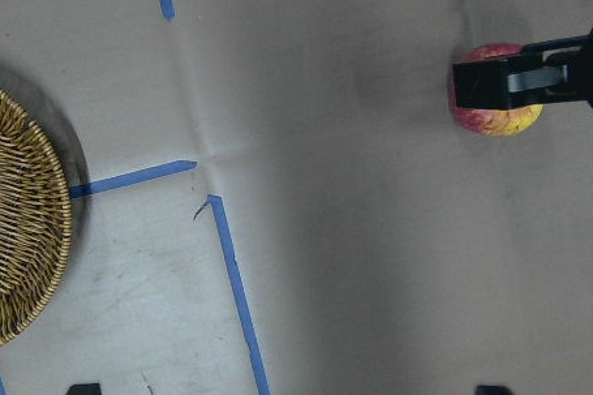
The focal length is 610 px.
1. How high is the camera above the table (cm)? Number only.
51.1
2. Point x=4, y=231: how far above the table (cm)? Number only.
1.6
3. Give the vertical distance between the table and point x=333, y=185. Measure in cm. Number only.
0.0
